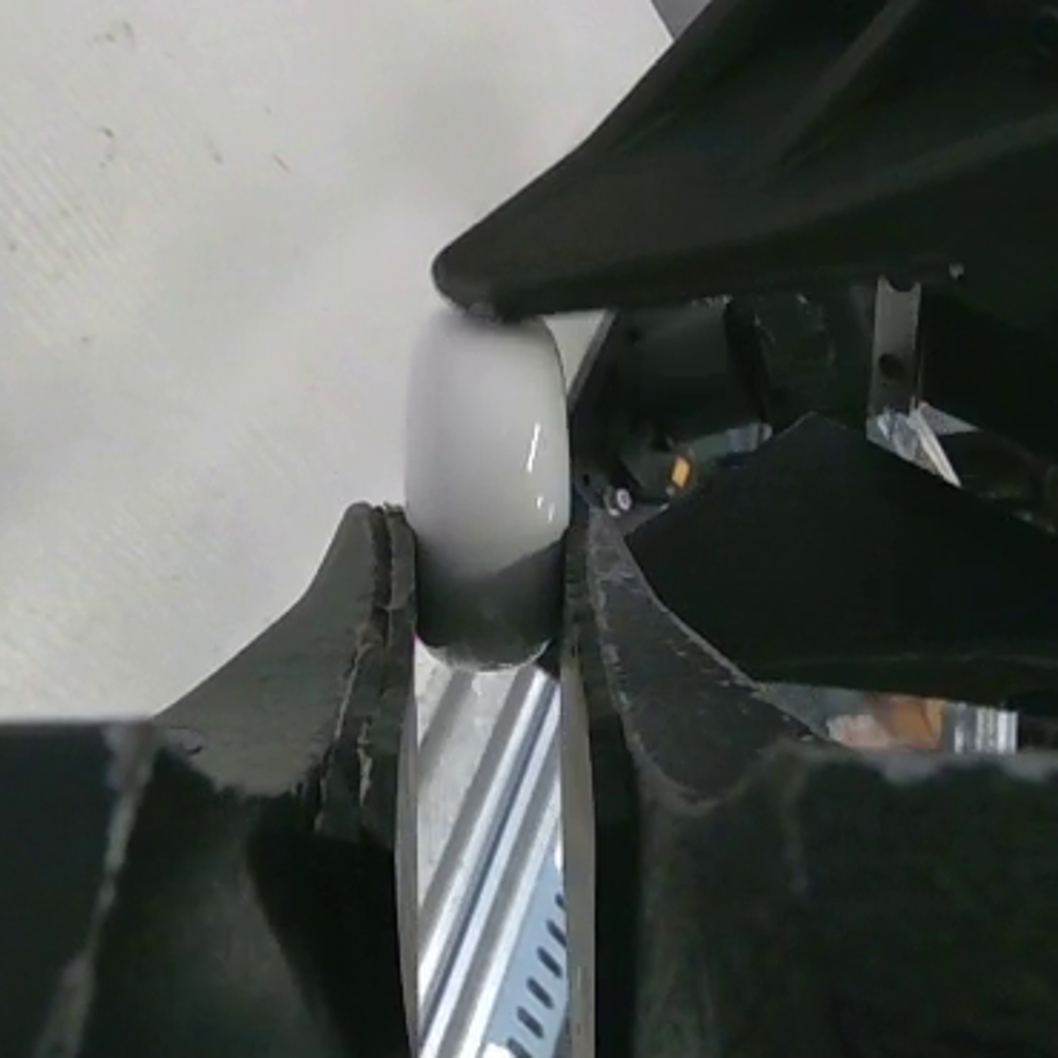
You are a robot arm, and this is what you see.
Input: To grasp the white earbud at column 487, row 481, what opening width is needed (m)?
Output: Roughly 0.019 meters.
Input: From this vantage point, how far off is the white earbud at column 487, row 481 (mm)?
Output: 127 millimeters.
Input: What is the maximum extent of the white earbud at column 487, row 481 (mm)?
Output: Roughly 41 millimeters.
